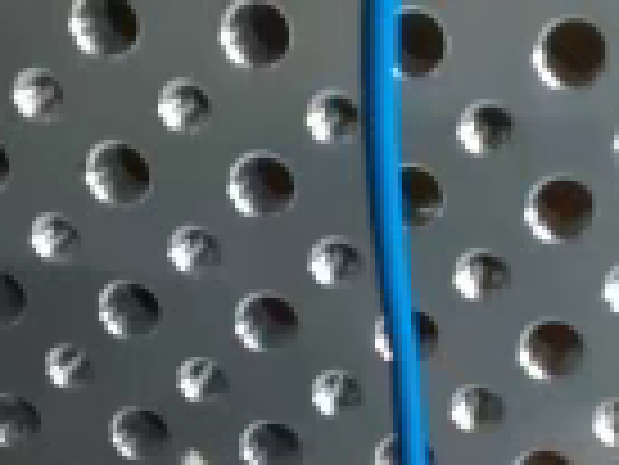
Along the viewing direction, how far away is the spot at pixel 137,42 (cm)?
18.1cm
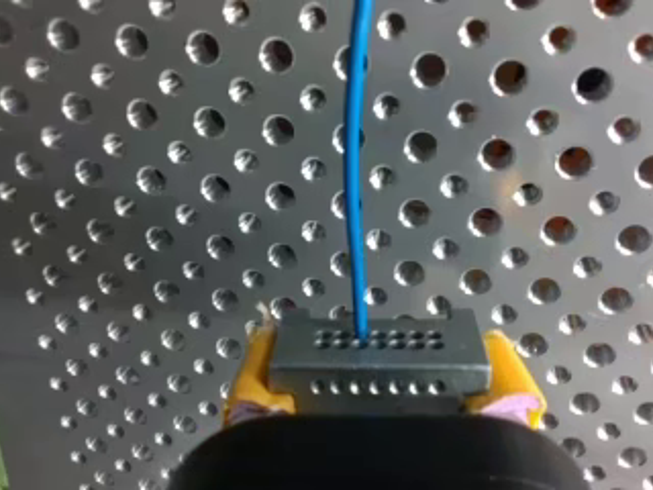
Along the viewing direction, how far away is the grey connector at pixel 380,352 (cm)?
11.5cm
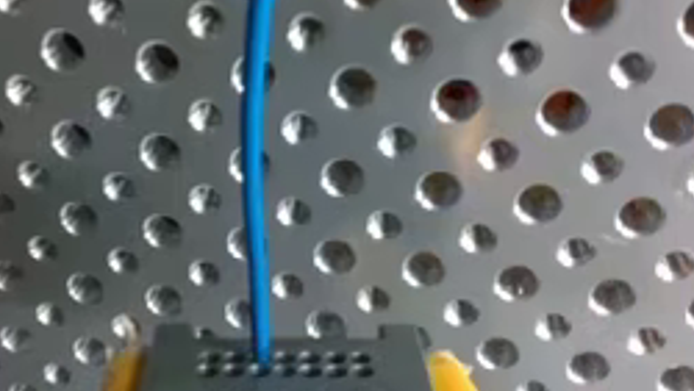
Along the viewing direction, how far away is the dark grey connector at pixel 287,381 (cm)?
11.4cm
